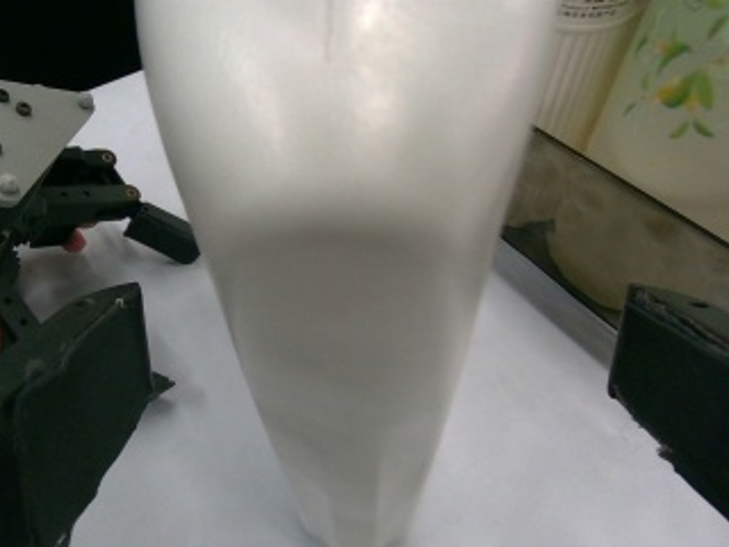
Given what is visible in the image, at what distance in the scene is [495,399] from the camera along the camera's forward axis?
228 millimetres

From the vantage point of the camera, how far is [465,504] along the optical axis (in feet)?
0.658

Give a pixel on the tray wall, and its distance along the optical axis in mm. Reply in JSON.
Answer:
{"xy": [582, 245], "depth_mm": 236}

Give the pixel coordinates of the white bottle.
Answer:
(354, 263)

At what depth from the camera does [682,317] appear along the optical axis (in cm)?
7.4

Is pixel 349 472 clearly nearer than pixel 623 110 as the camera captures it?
Yes

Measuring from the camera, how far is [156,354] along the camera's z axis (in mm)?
241

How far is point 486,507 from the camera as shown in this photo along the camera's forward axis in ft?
0.657

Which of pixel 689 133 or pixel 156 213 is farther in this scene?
pixel 156 213

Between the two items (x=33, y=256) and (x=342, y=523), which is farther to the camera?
(x=33, y=256)

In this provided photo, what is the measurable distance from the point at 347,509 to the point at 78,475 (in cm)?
9.0

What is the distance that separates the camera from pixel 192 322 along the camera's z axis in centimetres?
25.3

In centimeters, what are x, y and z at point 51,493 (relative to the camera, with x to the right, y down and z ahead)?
(-3.9, 2.8, 5.9)

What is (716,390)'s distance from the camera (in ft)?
0.225

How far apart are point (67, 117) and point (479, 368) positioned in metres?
0.204

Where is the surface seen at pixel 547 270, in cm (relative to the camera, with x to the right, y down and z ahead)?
(9.6, -0.2, 26.6)

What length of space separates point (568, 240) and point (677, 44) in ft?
0.312

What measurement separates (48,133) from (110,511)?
0.498ft

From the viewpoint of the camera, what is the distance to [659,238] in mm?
201
